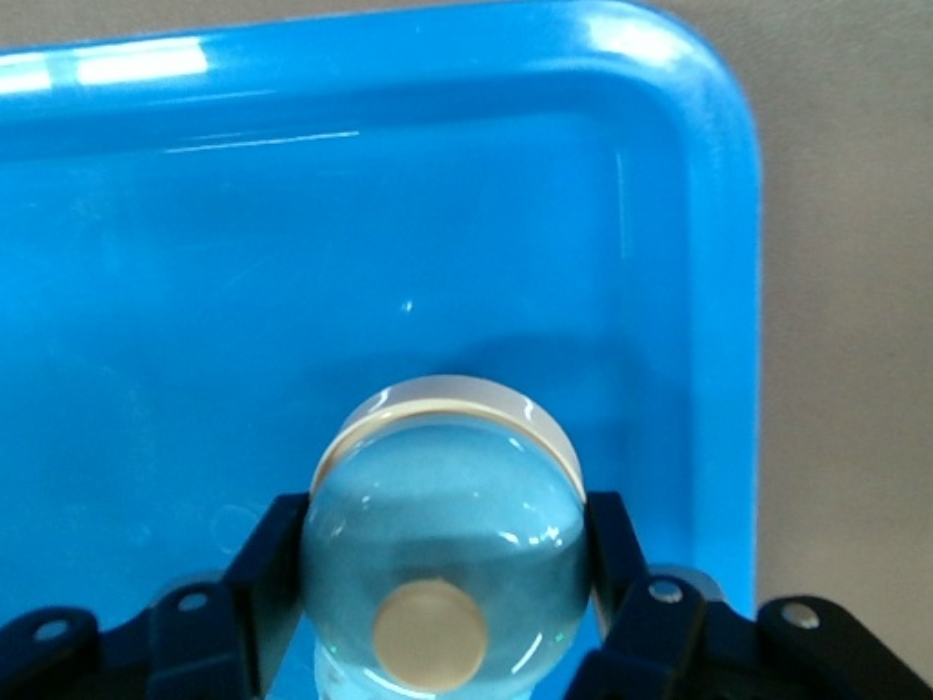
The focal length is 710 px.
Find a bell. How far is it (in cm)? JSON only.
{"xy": [444, 555], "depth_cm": 11.8}
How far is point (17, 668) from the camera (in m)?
0.10
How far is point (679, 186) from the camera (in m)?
0.15
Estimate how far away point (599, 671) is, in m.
0.09
